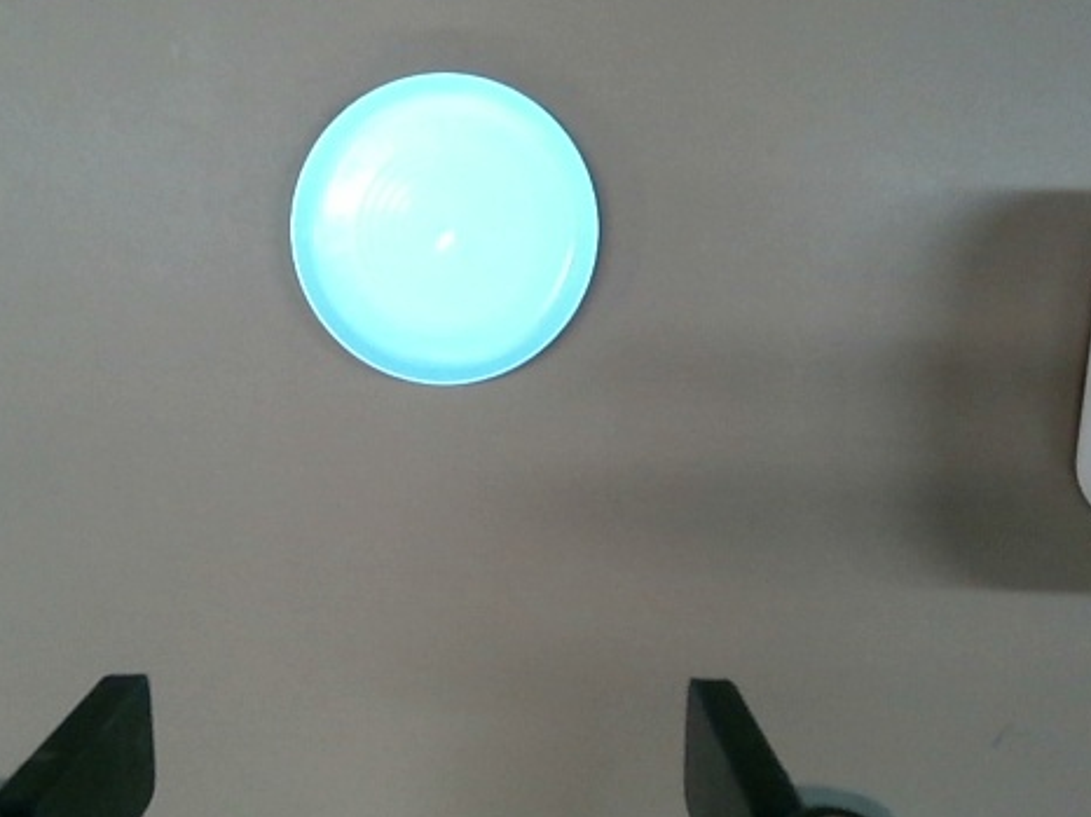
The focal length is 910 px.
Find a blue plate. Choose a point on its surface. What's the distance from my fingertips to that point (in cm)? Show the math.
Where the fingertips would meet: at (418, 730), depth ≈ 16.4 cm
Blue plate: at (445, 211), depth ≈ 55.9 cm
Forward = object depth − fingertip depth = 55.9 − 16.4 = 39.5 cm
Right of the fingertips ≈ -0.8 cm
Down from the fingertips ≈ -17.0 cm
Total distance = √(forward² + right² + down²) = √(39.5² + (-0.8)² + (-17.0)²) = 43.0 cm
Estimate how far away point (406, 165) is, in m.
0.555
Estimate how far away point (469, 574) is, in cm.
59.8
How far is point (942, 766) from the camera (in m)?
0.610
